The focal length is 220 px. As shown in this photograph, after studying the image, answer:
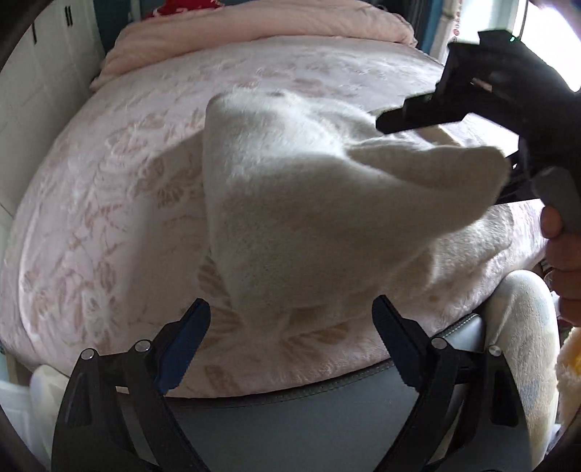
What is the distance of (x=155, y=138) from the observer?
0.920 feet

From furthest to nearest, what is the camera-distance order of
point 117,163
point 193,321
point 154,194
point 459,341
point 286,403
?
point 117,163 → point 154,194 → point 459,341 → point 286,403 → point 193,321

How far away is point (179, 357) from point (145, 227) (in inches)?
6.76

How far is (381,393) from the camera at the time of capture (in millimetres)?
139

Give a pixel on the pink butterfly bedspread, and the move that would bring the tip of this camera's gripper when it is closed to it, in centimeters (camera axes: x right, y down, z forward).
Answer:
(108,217), offset (-21.5, -5.8, 7.4)

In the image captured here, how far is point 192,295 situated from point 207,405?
92 millimetres

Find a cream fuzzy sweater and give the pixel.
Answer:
(309, 217)

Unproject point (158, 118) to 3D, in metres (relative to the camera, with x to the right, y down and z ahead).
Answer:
(-0.235, -0.215, 0.314)

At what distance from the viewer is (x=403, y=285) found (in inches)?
6.15

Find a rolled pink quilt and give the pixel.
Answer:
(254, 25)

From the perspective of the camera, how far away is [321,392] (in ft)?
0.47

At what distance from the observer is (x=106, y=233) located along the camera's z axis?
193 millimetres

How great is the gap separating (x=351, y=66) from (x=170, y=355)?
669mm

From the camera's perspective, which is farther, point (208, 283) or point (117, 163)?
point (117, 163)

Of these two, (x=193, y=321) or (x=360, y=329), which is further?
(x=360, y=329)

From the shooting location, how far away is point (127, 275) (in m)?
0.17

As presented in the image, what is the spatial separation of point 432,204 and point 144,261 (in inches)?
9.17

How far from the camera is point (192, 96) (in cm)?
34.9

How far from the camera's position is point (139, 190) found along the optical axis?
0.23 m

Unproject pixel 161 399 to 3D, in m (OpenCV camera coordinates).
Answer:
(-0.036, 0.047, 0.044)
